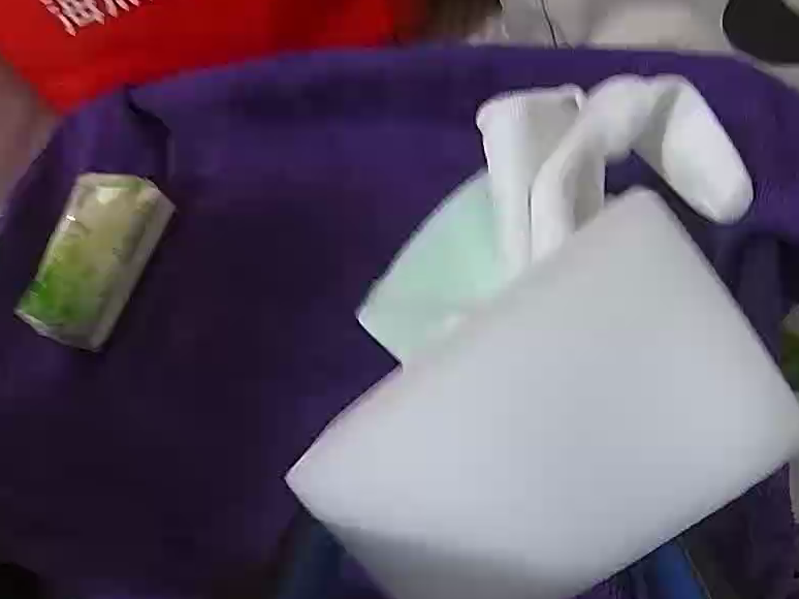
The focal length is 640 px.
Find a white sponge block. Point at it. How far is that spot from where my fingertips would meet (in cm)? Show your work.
Where the fingertips would meet: at (494, 530), depth ≈ 12.9 cm
White sponge block: at (610, 401), depth ≈ 9.8 cm
Ahead = object depth - fingertip depth = 9.8 - 12.9 = -3.1 cm
Right of the fingertips ≈ 1.8 cm
Down from the fingertips ≈ -2.9 cm
Straight-line distance = √(ahead² + right² + down²) = √((-3.1)² + 1.8² + (-2.9)²) = 4.6 cm
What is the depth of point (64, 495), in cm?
19.8
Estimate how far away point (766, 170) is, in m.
0.164
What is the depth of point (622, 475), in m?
0.098
